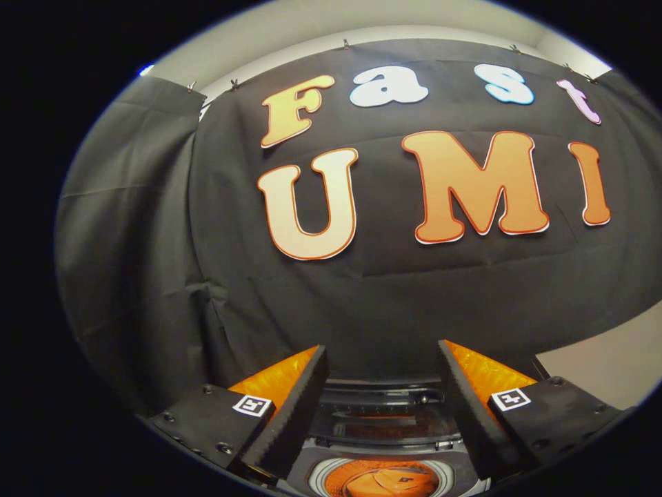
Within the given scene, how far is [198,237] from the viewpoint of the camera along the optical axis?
70.5 cm

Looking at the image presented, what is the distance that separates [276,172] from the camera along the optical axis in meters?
0.611

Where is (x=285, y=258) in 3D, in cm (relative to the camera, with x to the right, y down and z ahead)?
(-13.5, 3.3, 65.0)

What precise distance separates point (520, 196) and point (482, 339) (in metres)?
0.464

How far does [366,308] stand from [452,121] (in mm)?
631

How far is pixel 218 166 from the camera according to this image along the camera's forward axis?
686mm

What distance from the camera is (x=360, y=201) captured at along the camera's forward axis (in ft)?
1.752

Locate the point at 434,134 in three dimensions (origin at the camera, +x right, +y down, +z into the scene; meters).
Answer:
(0.237, -0.333, 0.440)

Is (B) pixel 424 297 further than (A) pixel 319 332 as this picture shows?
No

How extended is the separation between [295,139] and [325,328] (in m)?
0.660

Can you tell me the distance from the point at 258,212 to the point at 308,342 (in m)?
0.500

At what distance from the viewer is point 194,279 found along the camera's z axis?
0.675 m

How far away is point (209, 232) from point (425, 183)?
0.700 m

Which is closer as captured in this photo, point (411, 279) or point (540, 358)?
point (540, 358)

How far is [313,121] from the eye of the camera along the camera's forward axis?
566 millimetres

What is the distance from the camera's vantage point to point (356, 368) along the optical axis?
0.634 m

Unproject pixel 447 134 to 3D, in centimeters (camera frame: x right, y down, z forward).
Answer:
(26.8, -33.5, 42.7)

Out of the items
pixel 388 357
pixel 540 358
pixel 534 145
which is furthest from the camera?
pixel 388 357

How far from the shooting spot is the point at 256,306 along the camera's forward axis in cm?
72.0

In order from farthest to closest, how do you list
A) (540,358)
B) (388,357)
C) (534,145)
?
(388,357), (534,145), (540,358)

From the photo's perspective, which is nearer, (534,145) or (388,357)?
(534,145)

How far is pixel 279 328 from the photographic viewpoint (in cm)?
71.6

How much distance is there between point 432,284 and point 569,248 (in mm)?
436
